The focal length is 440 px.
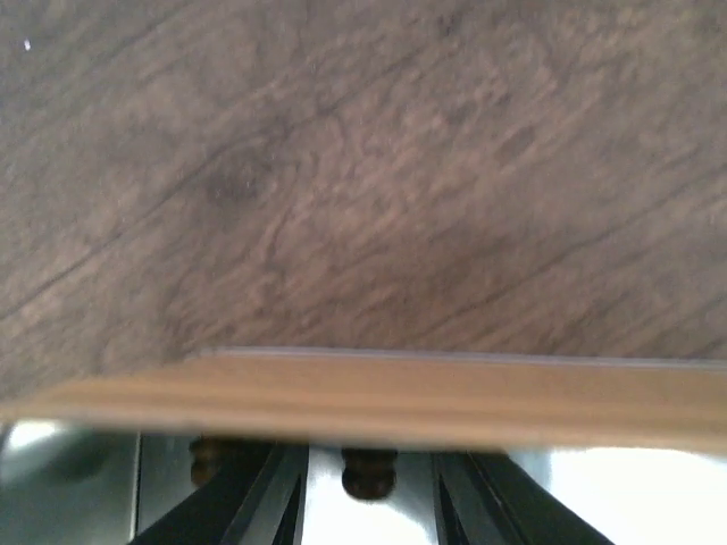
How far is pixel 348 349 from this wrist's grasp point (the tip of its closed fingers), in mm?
20

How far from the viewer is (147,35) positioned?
0.392 ft

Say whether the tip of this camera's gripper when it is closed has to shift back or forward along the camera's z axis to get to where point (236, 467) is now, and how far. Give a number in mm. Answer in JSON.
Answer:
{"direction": "back", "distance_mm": 30}

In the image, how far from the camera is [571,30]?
0.105 metres

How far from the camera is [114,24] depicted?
0.121 metres

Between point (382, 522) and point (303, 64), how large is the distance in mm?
114

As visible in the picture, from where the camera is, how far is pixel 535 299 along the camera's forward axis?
102 millimetres

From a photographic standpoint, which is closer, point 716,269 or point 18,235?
point 716,269

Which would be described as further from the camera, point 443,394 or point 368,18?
point 368,18

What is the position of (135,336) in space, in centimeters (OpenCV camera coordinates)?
(-5.8, 1.7, 11.4)

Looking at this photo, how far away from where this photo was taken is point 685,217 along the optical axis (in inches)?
3.91

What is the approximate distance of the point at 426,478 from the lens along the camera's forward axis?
102 mm

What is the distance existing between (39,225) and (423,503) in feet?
0.403

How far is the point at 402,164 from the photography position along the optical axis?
108mm

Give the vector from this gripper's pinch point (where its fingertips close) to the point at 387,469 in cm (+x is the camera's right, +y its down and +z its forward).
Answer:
(0.4, 0.7, -0.2)

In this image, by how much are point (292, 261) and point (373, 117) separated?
1.62 inches

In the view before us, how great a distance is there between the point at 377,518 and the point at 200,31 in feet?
0.431

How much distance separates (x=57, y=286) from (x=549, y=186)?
0.129 meters

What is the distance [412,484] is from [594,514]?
0.040m

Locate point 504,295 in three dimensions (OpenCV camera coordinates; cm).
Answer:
(3.3, 0.5, 10.3)

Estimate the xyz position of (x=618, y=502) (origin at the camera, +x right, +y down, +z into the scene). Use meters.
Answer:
(0.057, 0.051, 0.097)

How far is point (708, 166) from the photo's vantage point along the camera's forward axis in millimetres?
100

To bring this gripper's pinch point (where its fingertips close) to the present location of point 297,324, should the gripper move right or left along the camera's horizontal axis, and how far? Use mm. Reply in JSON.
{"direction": "left", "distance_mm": 17}

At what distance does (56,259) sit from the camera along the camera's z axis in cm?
11.8
